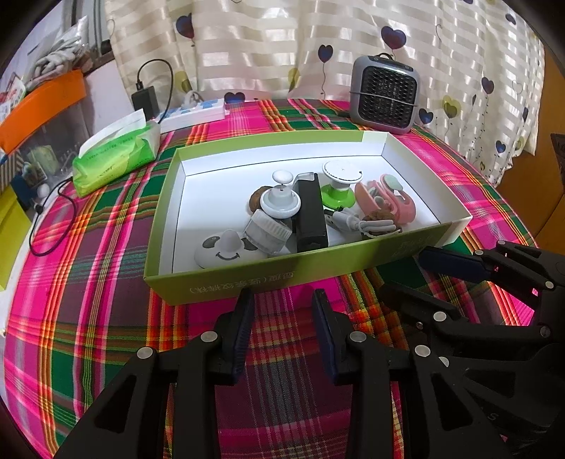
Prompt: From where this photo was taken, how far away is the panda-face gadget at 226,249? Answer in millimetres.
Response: It's roughly 122 millimetres from the lens.

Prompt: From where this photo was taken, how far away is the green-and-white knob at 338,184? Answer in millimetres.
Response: It's roughly 160 millimetres from the lens.

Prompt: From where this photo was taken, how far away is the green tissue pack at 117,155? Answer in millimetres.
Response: It's roughly 206 millimetres from the lens.

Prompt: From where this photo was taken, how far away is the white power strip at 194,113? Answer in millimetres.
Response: It's roughly 310 millimetres from the lens.

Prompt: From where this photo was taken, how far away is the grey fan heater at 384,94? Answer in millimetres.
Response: It's roughly 264 millimetres from the lens.

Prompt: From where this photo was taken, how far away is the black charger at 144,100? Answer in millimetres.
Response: It's roughly 275 millimetres from the lens.

